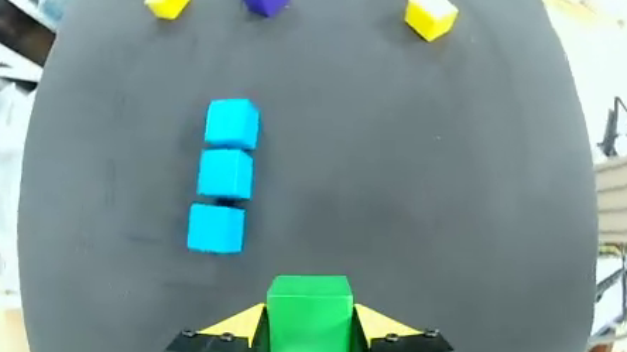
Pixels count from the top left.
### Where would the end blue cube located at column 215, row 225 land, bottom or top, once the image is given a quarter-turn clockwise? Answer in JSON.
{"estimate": "top"}

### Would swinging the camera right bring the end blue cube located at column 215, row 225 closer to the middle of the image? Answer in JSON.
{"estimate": "no"}

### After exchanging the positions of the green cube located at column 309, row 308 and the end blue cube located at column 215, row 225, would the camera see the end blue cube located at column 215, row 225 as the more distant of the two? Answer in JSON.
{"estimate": "no"}

